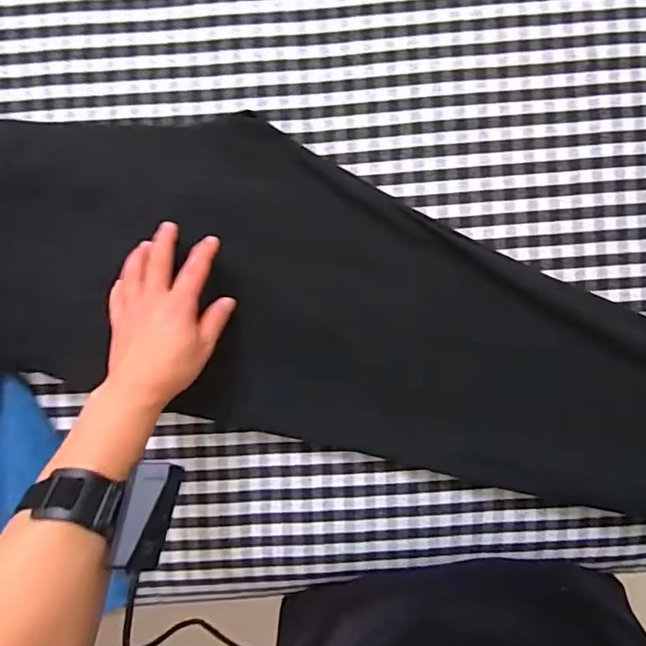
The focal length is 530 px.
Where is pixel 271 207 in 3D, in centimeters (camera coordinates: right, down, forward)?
(-4.6, -12.3, 56.6)

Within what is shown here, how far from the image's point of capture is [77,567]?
1.297 ft

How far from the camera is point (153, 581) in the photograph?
24.40 inches

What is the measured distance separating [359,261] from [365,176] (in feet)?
0.309

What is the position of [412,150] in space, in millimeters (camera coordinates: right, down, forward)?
(96, -177, 527)

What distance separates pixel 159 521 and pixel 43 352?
286mm

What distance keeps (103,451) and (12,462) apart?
0.226 m

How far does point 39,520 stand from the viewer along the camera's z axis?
40.5 centimetres

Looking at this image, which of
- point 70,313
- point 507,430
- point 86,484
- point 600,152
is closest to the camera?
point 86,484

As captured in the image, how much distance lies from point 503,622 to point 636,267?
34.5cm

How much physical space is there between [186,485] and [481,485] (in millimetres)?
309

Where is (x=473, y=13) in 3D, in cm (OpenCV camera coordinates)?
(15.1, -30.6, 49.2)

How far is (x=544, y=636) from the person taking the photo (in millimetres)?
357

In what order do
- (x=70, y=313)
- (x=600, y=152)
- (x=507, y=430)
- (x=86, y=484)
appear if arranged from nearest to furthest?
(x=86, y=484) < (x=600, y=152) < (x=507, y=430) < (x=70, y=313)

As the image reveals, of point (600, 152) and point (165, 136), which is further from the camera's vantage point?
point (165, 136)

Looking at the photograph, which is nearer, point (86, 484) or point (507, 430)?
point (86, 484)

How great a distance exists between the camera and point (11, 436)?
611 millimetres

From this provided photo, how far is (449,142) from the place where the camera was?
0.506 meters

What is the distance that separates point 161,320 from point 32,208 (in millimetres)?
219

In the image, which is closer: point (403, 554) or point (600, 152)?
point (600, 152)

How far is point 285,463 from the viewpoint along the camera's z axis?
575 millimetres

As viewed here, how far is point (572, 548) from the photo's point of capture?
0.539 m

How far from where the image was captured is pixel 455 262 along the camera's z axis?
0.562 meters
